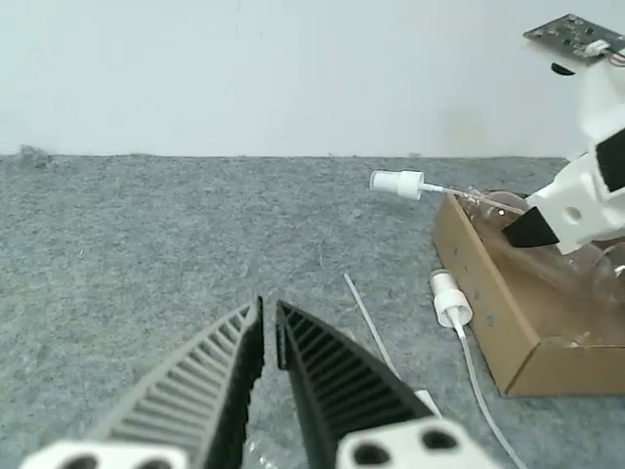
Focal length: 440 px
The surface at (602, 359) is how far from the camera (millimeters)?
255 millimeters
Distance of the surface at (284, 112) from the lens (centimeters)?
47.0 centimeters
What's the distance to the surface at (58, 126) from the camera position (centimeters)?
45.2 centimeters
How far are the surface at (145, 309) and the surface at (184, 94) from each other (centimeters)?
23.7 centimeters
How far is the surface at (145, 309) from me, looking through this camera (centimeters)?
31.3 centimeters
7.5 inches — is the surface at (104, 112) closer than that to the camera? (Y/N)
N
